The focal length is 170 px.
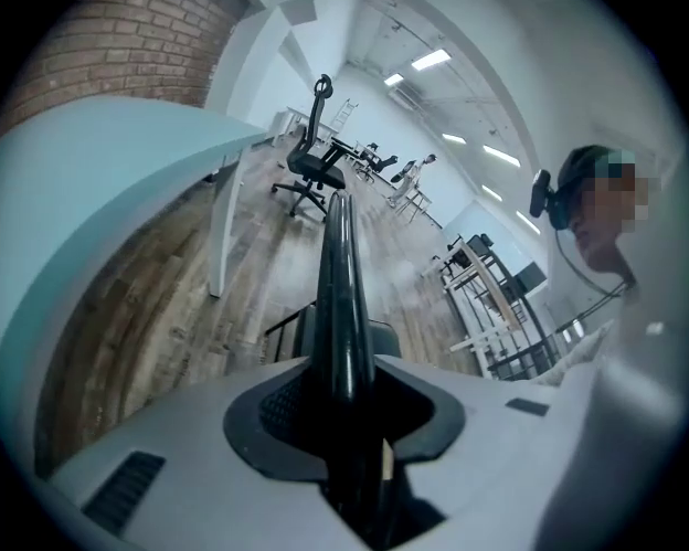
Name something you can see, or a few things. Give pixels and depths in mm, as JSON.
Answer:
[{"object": "office chair", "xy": [310, 159], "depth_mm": 1390}]

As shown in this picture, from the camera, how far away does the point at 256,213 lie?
4.037 ft

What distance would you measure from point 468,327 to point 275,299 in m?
2.746

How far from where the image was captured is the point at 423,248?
3464 millimetres

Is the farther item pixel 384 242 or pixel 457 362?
pixel 384 242

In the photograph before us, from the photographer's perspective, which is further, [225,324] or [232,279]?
[232,279]

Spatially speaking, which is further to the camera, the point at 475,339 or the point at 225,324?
the point at 475,339

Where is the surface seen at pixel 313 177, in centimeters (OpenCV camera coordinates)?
(-27.2, -86.4, 132.3)

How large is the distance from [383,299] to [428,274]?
5.242 feet

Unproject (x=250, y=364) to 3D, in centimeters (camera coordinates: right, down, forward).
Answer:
(-41.9, 40.1, 63.1)

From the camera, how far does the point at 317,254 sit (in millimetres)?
1350

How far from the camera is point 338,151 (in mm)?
1138

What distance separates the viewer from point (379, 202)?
3.731 meters

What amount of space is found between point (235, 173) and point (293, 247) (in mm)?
920

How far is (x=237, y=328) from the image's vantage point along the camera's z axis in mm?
694

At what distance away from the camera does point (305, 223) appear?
4.998 feet

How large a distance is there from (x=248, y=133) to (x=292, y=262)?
3.074ft

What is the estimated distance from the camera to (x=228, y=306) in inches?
28.50
